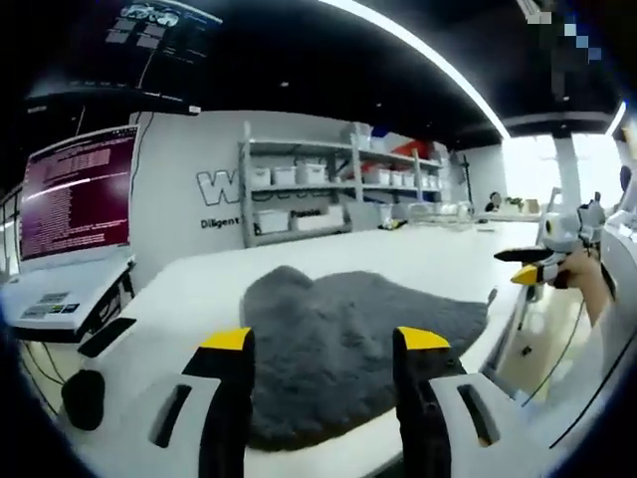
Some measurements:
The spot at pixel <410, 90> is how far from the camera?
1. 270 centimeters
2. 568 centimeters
1.

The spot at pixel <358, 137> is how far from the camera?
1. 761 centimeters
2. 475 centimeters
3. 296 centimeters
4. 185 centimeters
3.

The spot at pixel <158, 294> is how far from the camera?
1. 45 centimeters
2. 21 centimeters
1.

